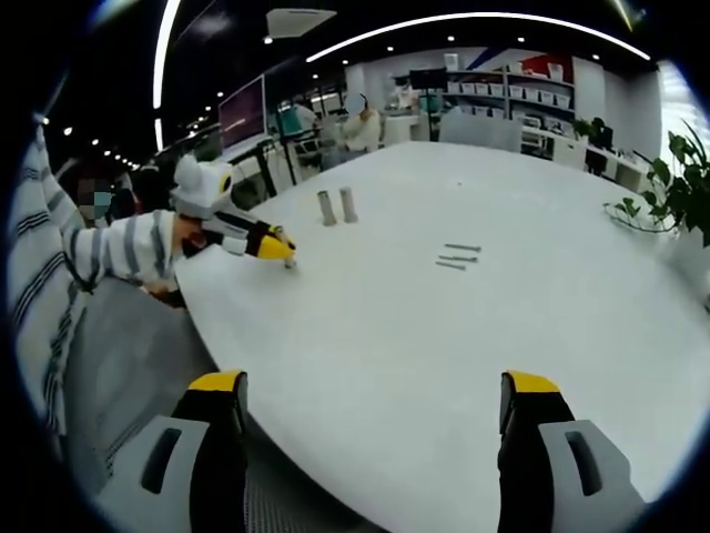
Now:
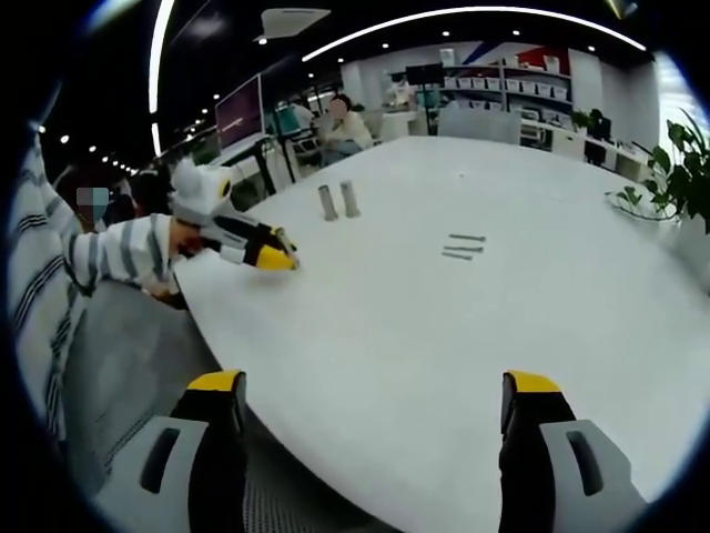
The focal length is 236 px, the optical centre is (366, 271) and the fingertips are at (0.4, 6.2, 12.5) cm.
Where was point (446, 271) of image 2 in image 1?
[440, 280]
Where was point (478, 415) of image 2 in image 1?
[472, 420]
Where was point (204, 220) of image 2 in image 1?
[206, 213]
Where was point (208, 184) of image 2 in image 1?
[208, 179]
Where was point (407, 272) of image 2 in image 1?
[402, 280]
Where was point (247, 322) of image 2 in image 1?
[246, 323]
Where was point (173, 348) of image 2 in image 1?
[171, 347]
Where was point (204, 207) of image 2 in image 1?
[205, 200]
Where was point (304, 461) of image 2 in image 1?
[299, 462]
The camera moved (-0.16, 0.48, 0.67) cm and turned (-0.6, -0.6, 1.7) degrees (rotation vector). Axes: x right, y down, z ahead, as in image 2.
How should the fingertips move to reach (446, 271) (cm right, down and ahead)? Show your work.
Match in image 1: (440, 280)
Lens distortion: small
Without the rotation = (440, 280) rotated by (0.6, 0.6, -1.7) degrees = (443, 275)
Parallax in y = 275 - 271 = 4 px, too small to triangulate
Depth by eye: about 26.6 cm
Right of the camera: about 9.3 cm
Down from the camera: about 0.0 cm
Offset = (right, down, depth) - fingertips = (9.3, 0.0, 26.6) - (0.4, 6.2, 12.5) = (8.9, -6.2, 14.1) cm
Between the fingers? no
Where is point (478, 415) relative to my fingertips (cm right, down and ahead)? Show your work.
Match in image 1: (472, 420)
Lens distortion: too large to triangulate
Depth by eye: about 13.8 cm
Right of the camera: about 8.4 cm
Down from the camera: about 10.8 cm
Offset = (right, down, depth) - fingertips = (8.4, 10.8, 13.8) - (0.4, 6.2, 12.5) = (8.0, 4.6, 1.3) cm
Between the fingers? no
